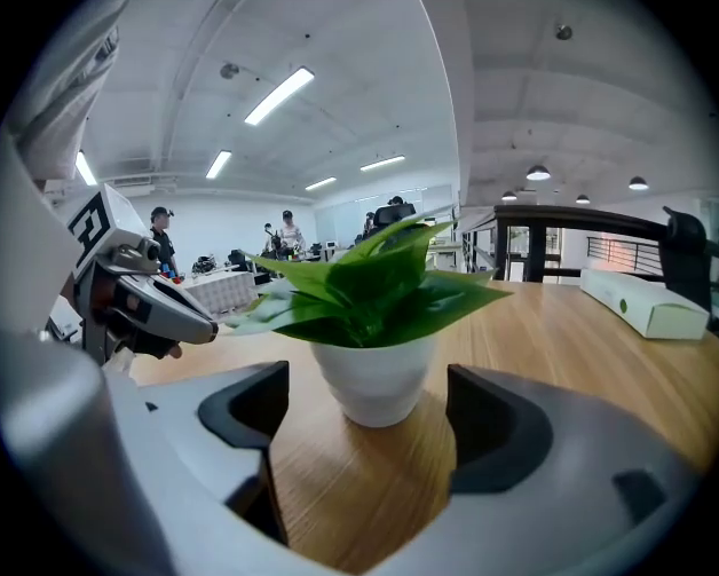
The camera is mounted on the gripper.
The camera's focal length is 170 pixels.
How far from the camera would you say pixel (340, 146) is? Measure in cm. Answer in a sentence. The camera sees pixel (340, 146) at a depth of 393 cm.
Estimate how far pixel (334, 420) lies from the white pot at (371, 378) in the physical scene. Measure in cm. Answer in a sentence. In the real scene, the white pot at (371, 378) and pixel (334, 420) are separated by 8 cm, point to point.
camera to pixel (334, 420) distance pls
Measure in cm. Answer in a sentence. The z-distance from the camera to pixel (334, 420) is 14 cm.
